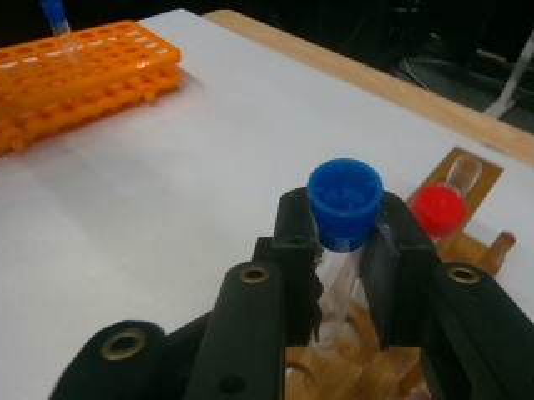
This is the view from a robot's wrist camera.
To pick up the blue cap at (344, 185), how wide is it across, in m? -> 0.015 meters
